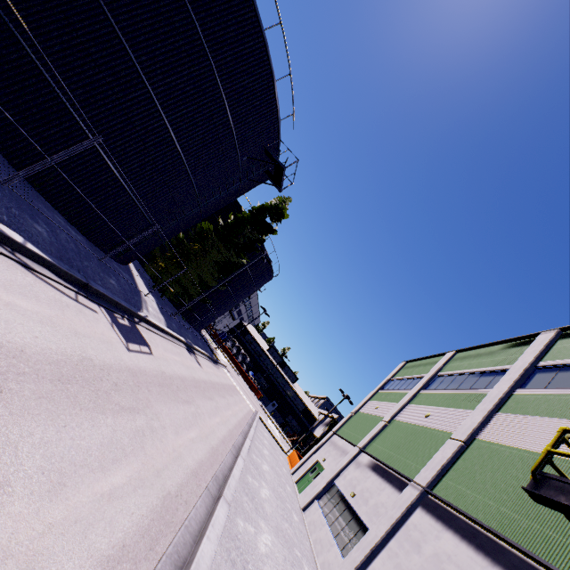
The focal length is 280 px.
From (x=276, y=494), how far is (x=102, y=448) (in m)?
13.0

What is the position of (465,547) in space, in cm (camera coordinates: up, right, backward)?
(-739, 508, -803)

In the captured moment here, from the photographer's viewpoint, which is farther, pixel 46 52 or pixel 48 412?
pixel 46 52

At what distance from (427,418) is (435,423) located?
1.14 m

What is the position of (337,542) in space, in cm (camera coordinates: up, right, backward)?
(-1133, 229, -1252)

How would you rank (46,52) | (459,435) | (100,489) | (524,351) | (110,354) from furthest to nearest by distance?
(524,351) > (459,435) > (46,52) > (110,354) > (100,489)

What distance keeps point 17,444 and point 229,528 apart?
21.1ft

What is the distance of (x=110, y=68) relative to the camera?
11125 millimetres

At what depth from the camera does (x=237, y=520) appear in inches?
333

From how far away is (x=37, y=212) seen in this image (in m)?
9.81

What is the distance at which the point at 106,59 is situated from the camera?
10961 millimetres

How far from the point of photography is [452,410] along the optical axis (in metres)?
14.7

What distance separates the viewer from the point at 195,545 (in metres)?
5.17

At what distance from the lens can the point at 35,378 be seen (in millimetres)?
4457

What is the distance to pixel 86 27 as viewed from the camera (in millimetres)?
10453

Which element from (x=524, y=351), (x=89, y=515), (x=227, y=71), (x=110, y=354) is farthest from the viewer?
(x=524, y=351)

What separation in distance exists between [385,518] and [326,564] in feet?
10.7

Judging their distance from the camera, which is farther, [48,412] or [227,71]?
[227,71]

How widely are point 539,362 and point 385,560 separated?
34.5ft

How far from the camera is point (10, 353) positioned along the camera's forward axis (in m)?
4.34

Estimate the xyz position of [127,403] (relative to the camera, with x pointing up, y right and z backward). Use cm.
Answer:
(-278, -368, -667)

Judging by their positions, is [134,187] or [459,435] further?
[134,187]

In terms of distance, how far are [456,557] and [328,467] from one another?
44.8ft
